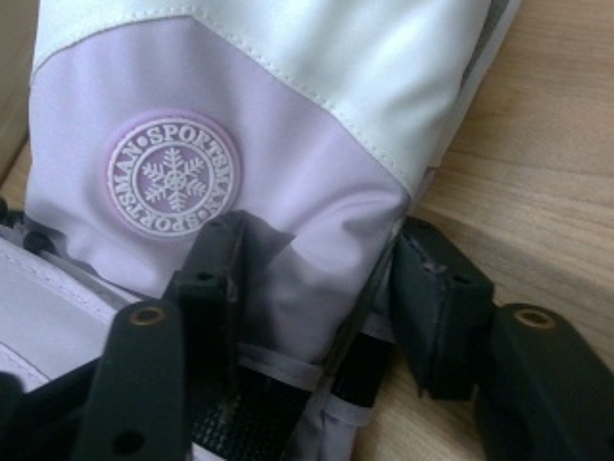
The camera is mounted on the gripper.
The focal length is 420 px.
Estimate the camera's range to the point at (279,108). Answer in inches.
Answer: It's 3.5 inches away.
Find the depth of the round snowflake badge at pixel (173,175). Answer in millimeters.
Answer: I'd estimate 92 millimeters.
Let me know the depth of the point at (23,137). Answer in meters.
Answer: The depth is 0.221 meters.
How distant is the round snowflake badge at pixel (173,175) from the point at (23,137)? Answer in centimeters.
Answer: Approximately 18.6 centimeters.
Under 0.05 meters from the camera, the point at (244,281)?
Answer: No.
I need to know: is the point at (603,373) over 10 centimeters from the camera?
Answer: No.
